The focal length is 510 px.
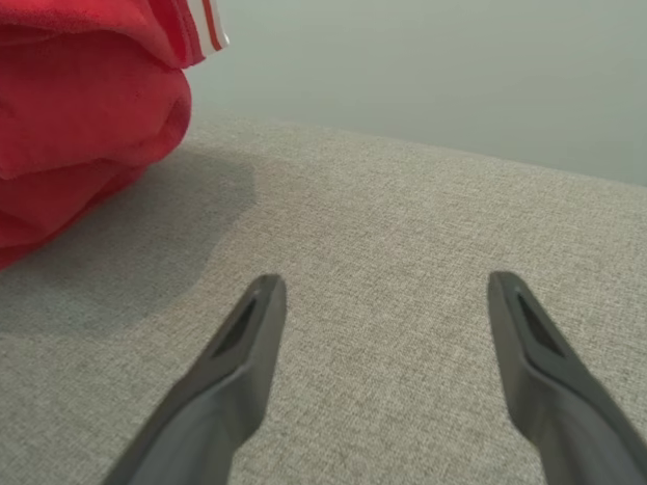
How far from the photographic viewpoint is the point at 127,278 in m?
0.227

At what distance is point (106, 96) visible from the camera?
0.193m

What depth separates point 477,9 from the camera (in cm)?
49.9

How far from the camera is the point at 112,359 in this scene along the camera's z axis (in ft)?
0.620

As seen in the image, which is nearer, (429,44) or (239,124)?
(239,124)

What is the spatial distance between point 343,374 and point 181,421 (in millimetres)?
100

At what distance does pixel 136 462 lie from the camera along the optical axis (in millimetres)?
68

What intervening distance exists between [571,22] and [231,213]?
1.301 feet

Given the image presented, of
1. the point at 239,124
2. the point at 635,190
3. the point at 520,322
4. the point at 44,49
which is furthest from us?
the point at 239,124

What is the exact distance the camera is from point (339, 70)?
2.011 ft

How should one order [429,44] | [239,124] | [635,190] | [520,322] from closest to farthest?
[520,322]
[635,190]
[239,124]
[429,44]

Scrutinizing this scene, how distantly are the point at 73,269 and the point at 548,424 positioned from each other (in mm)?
218

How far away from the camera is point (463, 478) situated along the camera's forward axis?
13.5 centimetres

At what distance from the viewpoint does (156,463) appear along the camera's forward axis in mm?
68

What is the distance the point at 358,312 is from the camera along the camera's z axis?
7.58 inches

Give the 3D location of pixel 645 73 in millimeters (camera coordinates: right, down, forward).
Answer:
(301, -159, 454)

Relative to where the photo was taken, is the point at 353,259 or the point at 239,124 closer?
the point at 353,259

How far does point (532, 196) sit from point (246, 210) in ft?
0.471

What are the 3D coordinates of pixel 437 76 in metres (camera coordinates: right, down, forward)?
(0.126, -0.182, 0.556)

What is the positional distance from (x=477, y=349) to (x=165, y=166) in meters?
0.222

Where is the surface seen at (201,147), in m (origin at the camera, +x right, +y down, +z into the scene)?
(-0.076, -0.060, 0.335)

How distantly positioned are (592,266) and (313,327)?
114 mm

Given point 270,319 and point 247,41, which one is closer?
point 270,319
